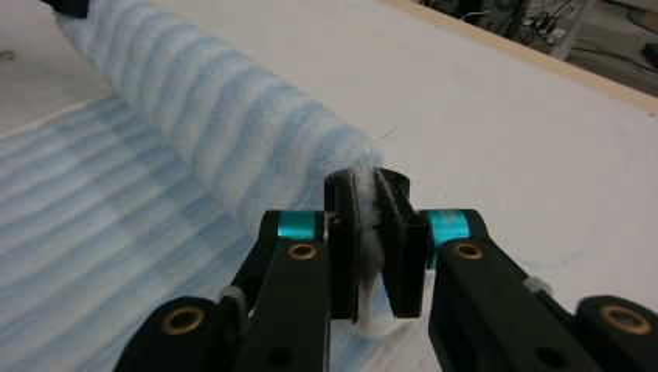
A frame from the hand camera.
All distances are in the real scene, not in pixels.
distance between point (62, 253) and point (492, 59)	35.4 cm
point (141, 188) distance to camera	20.0 cm
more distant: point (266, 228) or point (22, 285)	point (22, 285)
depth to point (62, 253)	17.2 cm
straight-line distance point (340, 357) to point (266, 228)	9.4 cm
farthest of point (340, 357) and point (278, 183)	point (340, 357)
